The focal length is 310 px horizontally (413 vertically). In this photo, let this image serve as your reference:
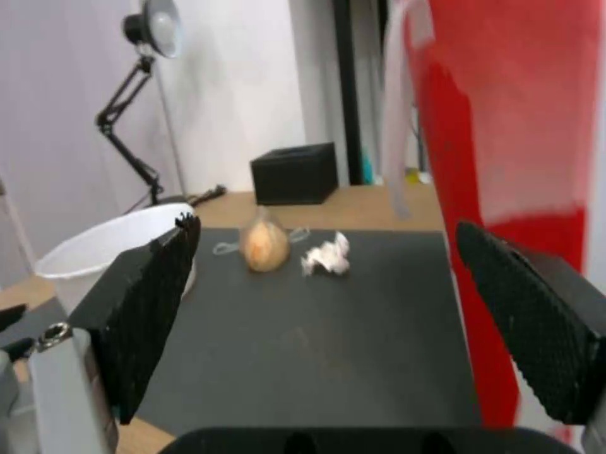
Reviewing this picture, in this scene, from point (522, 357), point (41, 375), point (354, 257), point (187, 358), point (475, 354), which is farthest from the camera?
point (354, 257)

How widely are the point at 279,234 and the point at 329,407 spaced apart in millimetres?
269

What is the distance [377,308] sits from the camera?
1.225 ft

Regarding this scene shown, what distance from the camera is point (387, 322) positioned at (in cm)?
35.0

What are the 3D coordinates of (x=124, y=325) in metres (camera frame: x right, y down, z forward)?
(-0.045, 0.018, 0.076)

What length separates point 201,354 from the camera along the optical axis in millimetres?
361

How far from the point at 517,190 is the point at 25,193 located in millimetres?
1266

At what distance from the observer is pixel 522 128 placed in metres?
0.124

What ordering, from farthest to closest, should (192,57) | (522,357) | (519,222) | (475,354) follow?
(192,57) > (475,354) > (519,222) > (522,357)

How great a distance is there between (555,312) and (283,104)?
2.739 feet

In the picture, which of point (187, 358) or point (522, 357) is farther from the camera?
point (187, 358)

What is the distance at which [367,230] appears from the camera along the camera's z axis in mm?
545

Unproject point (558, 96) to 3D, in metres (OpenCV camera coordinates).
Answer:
(0.091, -0.036, 0.110)

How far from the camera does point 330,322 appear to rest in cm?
36.7

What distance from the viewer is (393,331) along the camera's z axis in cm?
33.7

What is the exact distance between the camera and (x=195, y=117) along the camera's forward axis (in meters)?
1.017

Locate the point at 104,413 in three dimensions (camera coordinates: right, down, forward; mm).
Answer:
(-45, 31, 68)

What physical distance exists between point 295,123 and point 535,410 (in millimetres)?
774

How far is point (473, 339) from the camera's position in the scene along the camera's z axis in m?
0.185

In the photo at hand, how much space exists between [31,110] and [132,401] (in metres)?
1.238

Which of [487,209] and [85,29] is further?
[85,29]

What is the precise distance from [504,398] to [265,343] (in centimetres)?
24.9

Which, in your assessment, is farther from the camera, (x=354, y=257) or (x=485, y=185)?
(x=354, y=257)
